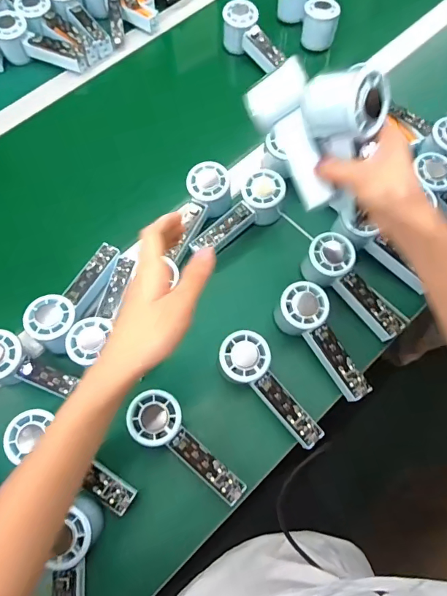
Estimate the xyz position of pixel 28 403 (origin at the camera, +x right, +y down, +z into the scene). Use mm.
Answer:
(-258, 139, 544)

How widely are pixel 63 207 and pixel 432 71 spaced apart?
837 millimetres

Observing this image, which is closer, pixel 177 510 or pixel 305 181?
pixel 305 181

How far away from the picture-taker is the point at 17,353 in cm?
47.3

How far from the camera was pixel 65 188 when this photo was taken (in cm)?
93.6

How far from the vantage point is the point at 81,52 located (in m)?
0.691

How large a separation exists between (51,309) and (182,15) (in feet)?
2.121

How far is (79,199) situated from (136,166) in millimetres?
163

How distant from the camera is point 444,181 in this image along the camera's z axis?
555 millimetres

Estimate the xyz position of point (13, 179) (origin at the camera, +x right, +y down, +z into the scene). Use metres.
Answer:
(-0.432, -0.244, 0.848)

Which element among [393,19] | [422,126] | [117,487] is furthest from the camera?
[393,19]

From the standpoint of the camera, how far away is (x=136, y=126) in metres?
0.992

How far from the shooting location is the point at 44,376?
0.475 m

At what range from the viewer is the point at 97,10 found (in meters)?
0.745

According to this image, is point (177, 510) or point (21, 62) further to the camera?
point (21, 62)

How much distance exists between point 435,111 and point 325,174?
2.004 ft

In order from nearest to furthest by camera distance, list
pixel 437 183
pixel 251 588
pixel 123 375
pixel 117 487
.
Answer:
pixel 123 375 < pixel 251 588 < pixel 117 487 < pixel 437 183

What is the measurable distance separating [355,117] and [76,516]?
453 mm

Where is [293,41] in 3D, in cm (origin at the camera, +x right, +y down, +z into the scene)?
(13.1, -48.1, 77.2)

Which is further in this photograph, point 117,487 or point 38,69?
point 38,69

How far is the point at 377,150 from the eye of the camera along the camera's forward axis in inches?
15.16

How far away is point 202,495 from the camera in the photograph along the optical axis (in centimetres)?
48.5

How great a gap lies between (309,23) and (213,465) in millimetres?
717
